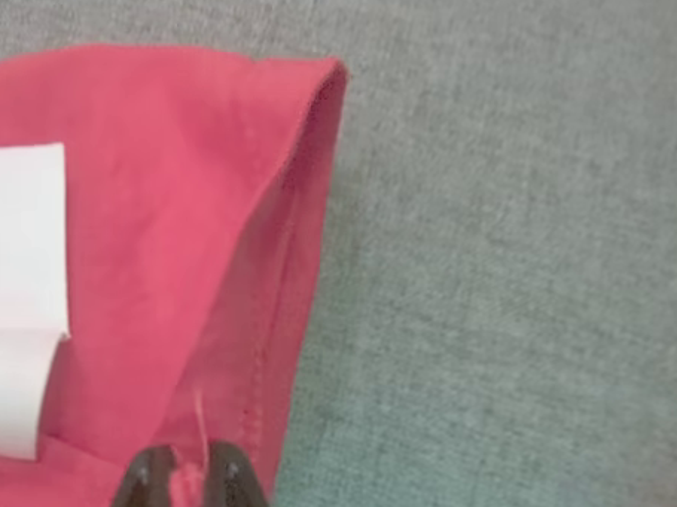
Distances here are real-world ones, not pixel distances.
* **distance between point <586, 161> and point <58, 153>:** 4 inches.
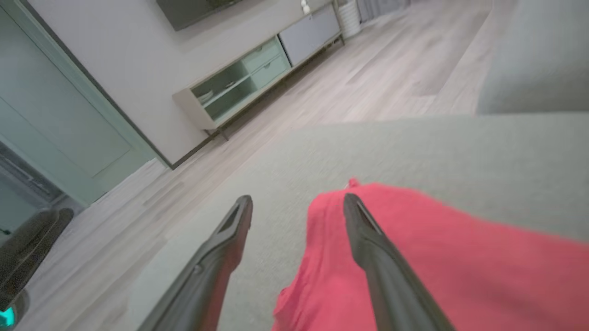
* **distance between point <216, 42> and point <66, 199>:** 90 inches.
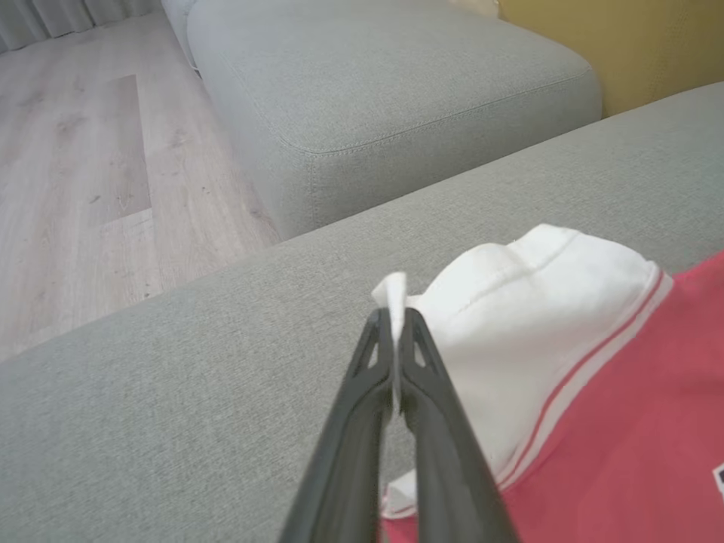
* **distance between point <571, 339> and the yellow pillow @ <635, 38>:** 27 inches.
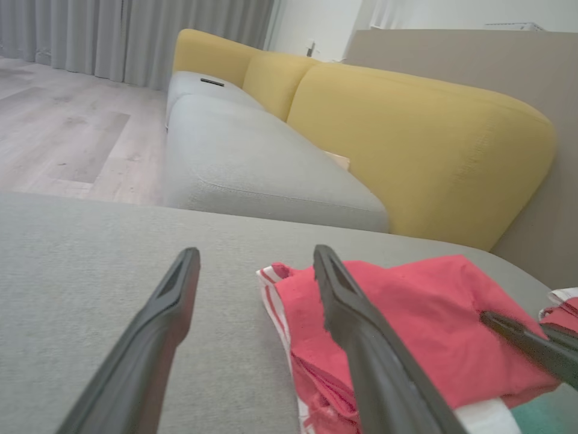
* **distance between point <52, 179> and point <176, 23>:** 110 inches.
